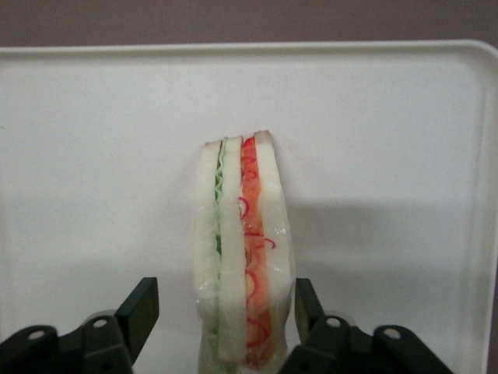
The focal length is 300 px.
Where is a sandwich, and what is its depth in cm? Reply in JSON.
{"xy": [243, 250], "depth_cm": 15.5}
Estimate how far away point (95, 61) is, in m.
0.211
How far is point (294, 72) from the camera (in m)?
0.208
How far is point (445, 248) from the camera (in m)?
0.218
